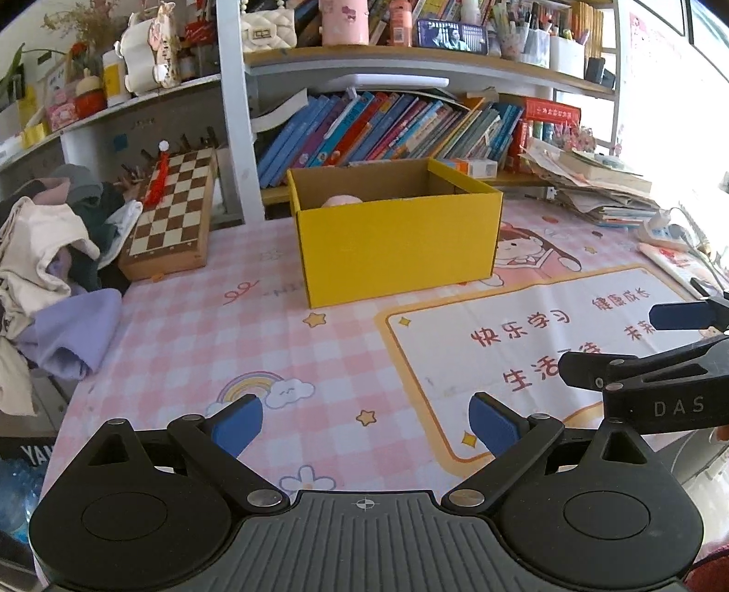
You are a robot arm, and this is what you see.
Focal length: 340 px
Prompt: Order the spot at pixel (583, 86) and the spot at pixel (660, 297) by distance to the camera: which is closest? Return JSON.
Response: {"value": "spot at pixel (660, 297)"}

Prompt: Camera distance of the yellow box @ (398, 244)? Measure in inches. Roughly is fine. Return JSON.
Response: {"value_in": 15}

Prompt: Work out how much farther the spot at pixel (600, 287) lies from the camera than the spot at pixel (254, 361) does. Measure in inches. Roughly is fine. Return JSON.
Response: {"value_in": 4}

